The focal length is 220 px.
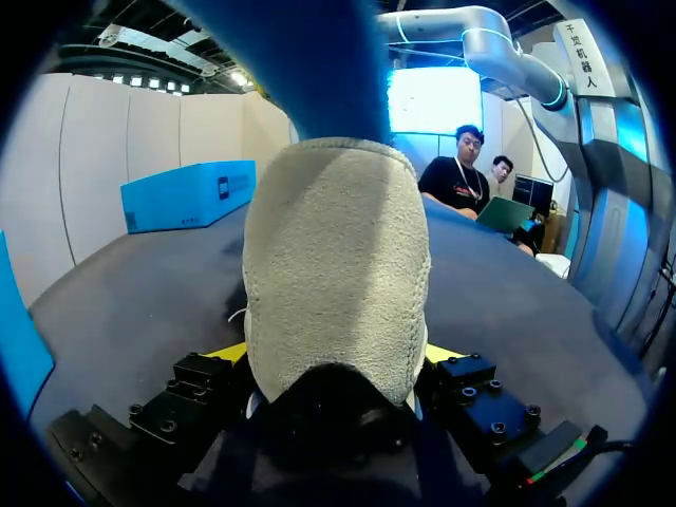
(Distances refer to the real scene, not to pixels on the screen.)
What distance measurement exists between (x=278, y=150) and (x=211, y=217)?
219.6 centimetres

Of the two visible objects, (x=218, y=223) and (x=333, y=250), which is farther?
(x=218, y=223)

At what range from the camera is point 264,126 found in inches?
86.41

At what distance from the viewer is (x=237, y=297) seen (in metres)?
0.20

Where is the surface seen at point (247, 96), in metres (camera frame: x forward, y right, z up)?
(2.077, -1.091, 2.015)

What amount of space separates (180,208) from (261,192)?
46.2 centimetres

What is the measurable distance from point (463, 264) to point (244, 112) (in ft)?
9.62

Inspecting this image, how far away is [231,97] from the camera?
198.3 centimetres

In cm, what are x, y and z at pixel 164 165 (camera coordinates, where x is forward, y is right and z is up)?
(172.1, -184.4, 100.8)

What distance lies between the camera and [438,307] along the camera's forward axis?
187 mm

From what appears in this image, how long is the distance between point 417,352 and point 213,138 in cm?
285.5

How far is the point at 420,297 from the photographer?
0.266ft

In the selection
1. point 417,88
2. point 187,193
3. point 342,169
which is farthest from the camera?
point 417,88

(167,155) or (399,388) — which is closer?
(399,388)

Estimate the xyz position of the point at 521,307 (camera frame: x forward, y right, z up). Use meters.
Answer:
(0.172, 0.197, -0.052)

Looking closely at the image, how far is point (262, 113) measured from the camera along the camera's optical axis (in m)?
2.13

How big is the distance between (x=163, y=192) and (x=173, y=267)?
0.27 metres

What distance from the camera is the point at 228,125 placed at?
6.961 ft

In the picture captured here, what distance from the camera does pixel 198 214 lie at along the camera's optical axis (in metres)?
0.41

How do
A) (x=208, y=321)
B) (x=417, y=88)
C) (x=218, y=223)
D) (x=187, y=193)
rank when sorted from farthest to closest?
(x=417, y=88) > (x=218, y=223) > (x=187, y=193) > (x=208, y=321)

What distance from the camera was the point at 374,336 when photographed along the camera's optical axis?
2.87 inches

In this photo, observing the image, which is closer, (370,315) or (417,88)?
(370,315)

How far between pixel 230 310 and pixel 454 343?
0.19 meters
